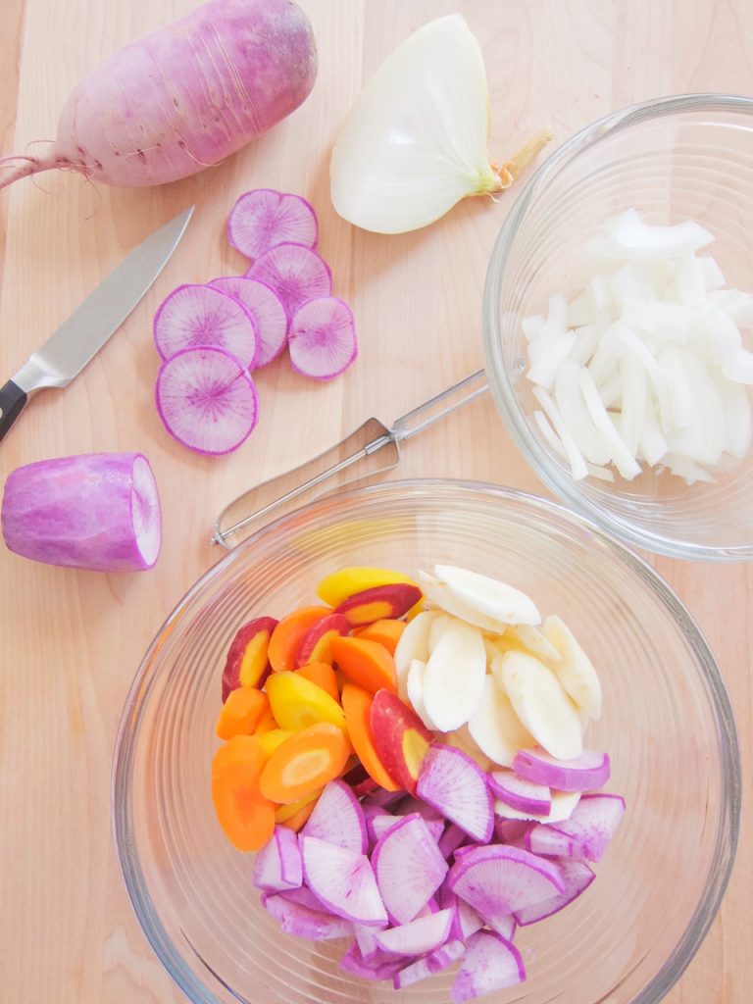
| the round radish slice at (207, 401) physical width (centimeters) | 3.8 |
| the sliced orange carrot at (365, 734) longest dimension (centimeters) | 3.8 |
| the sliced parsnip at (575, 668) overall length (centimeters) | 3.9 |
